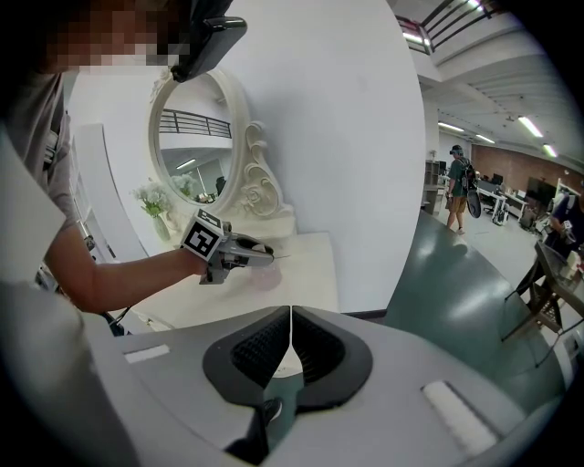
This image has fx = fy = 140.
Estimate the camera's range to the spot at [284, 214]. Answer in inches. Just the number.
20.8

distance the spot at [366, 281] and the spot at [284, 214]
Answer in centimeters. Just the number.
62.0

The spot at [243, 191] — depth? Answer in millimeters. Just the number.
488

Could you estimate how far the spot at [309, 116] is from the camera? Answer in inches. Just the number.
14.8

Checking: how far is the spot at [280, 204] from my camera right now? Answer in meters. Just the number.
0.505

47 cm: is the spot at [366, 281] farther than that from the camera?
Yes.

